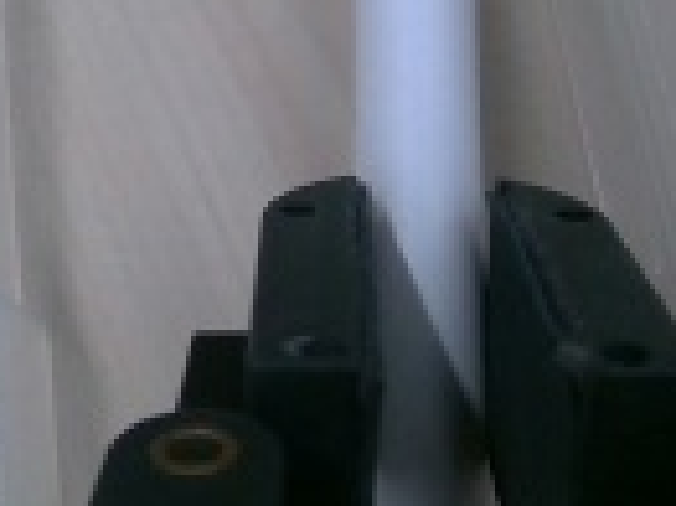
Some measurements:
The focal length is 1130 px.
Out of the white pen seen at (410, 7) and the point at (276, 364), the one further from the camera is the white pen seen at (410, 7).
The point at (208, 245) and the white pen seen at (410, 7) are 44mm apart.
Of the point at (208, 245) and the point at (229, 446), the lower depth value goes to the point at (229, 446).
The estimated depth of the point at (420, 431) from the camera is 89mm.
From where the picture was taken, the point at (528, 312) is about 81mm away.
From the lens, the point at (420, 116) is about 94mm away.
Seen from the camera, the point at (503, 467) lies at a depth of 86mm.
